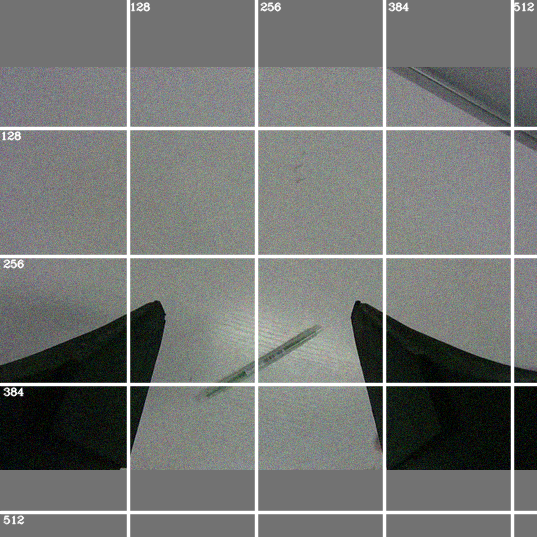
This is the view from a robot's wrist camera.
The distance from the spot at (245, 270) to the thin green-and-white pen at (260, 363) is 10.1 centimetres.
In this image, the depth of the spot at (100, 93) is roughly 35.2 centimetres.
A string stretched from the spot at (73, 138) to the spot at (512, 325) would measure 60.8 centimetres.
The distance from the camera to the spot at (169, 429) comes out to 31.6 centimetres.
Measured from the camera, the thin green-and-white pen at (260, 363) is 35.2 centimetres away.
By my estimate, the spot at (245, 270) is 36.6 centimetres from the camera.
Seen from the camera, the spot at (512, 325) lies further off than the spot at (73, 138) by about 13.4 centimetres.
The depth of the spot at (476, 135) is 51.6 centimetres.
